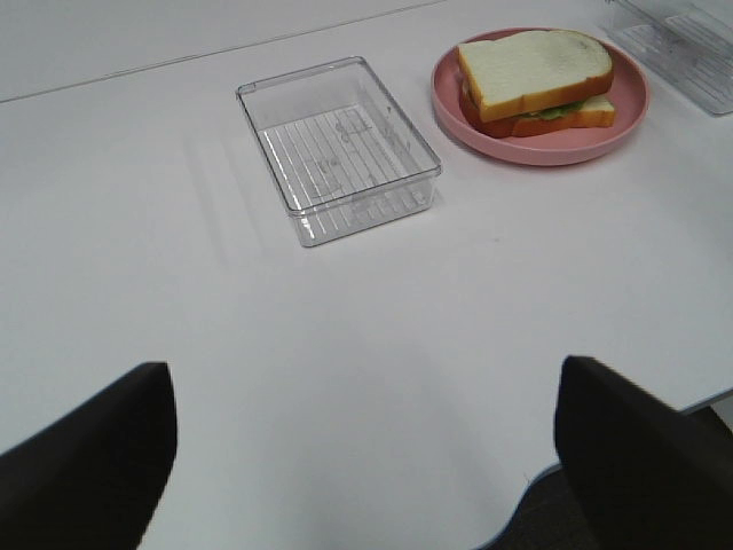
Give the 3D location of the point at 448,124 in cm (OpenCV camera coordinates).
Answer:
(8.2, -12.2, 55.2)

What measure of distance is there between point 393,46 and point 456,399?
0.454 metres

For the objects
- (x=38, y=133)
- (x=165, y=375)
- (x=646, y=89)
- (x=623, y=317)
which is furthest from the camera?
(x=38, y=133)

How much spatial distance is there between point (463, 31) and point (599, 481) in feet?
2.191

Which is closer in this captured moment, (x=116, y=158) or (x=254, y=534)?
(x=254, y=534)

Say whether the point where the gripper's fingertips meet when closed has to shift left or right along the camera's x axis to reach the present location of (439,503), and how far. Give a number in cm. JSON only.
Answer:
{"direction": "right", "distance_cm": 4.5}

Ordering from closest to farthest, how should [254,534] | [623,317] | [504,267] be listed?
[254,534]
[623,317]
[504,267]

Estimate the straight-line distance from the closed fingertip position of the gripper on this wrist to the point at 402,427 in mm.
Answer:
264

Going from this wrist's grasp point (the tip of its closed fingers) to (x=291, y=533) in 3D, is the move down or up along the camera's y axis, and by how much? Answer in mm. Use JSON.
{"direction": "down", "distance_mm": 133}

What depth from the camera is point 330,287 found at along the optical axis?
0.447m

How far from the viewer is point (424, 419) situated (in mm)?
372

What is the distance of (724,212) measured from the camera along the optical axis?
18.95 inches

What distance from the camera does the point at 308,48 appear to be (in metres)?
0.681

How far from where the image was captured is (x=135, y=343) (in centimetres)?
42.1

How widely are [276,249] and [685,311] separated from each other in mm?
318

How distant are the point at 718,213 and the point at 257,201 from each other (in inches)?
15.66

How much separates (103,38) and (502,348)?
0.625 m

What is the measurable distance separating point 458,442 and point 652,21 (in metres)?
0.491

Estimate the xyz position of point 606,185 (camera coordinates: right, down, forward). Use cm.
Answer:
(21.6, -5.8, 50.9)

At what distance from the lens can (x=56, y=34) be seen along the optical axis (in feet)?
2.386

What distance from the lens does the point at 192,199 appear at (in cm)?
51.9

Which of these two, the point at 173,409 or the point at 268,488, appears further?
the point at 268,488

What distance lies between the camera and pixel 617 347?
15.80 inches

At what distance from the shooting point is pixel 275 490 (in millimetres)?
347

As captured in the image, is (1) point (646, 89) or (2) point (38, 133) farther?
(2) point (38, 133)

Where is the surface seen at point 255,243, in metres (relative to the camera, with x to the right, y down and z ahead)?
(-0.092, -0.005, 0.481)

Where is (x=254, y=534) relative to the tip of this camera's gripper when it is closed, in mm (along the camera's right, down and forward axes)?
(-64, 134, 211)
